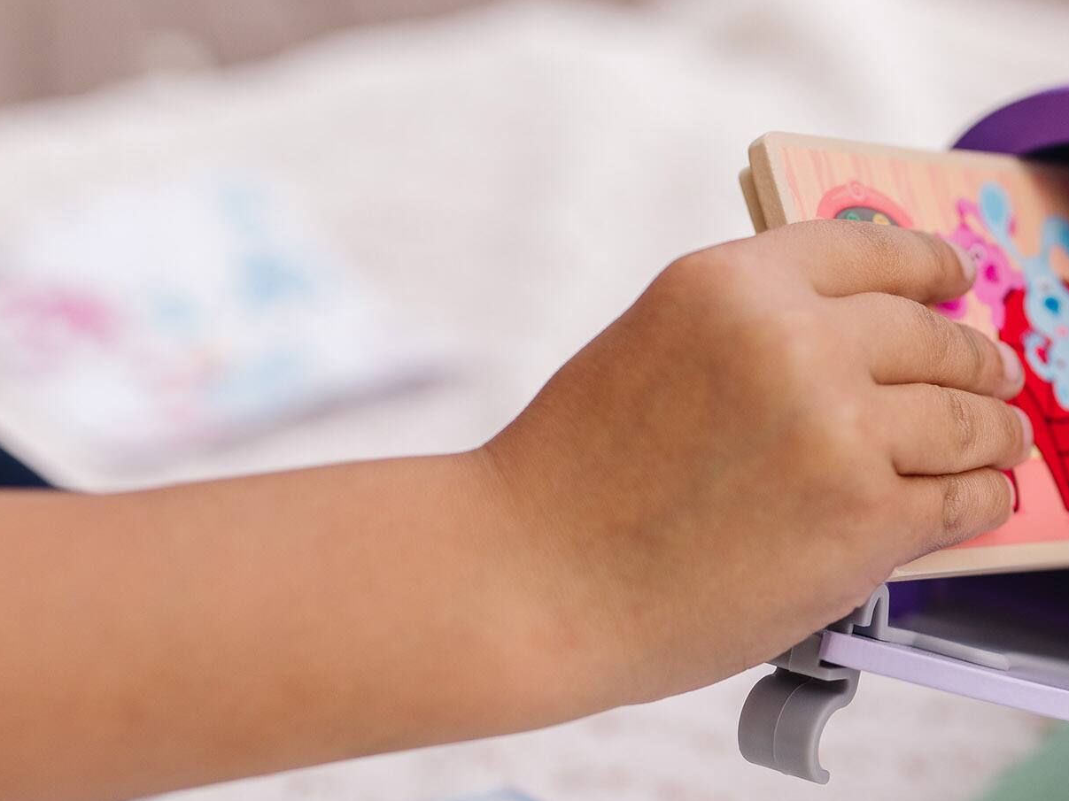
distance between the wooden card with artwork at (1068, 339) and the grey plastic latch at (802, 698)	4 inches.
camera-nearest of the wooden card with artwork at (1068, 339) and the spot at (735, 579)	The spot at (735, 579).
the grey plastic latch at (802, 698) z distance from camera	22 inches.
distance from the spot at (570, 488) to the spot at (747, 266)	2 inches.
